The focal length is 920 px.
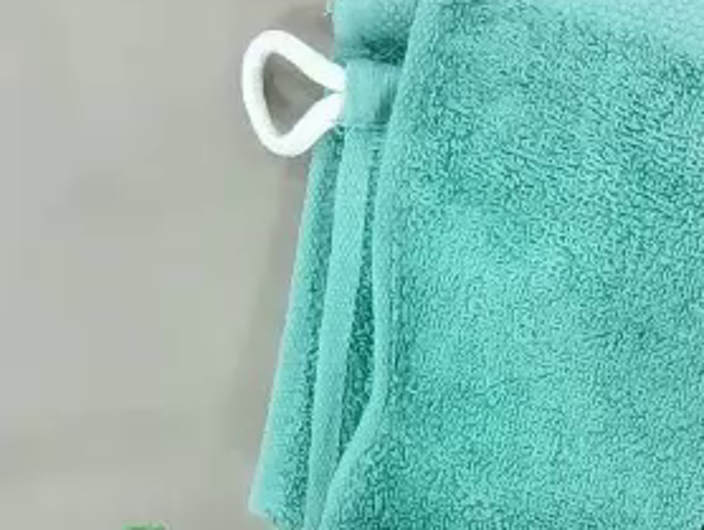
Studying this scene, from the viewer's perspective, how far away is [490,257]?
205 millimetres

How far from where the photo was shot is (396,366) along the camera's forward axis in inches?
8.47

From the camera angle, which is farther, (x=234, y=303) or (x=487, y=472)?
(x=234, y=303)

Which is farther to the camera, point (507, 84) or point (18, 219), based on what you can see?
point (18, 219)

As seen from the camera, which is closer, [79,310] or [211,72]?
[211,72]

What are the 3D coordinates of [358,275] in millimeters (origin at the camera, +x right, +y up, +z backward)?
(1, -2, -217)

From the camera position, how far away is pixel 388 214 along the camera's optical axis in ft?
0.676

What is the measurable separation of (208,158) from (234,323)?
0.046m

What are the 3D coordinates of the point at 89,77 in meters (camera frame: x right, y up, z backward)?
(-0.070, 0.050, -0.234)

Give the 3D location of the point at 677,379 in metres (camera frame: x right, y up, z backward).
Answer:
(0.075, -0.026, -0.203)

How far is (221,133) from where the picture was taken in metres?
0.231

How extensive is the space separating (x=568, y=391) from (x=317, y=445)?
0.066m

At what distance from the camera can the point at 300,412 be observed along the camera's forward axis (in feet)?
0.784

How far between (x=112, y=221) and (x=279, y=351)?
0.191 feet

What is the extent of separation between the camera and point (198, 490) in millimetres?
271

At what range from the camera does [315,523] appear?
233 mm

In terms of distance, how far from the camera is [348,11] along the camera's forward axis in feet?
0.665

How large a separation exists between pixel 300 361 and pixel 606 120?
0.100 meters

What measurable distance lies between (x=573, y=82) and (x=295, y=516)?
138 millimetres

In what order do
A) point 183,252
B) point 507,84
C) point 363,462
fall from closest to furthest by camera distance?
point 507,84, point 363,462, point 183,252

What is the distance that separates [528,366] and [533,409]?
0.44 inches

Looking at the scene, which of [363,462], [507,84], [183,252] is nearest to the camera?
[507,84]

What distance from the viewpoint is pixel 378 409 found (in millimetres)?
217
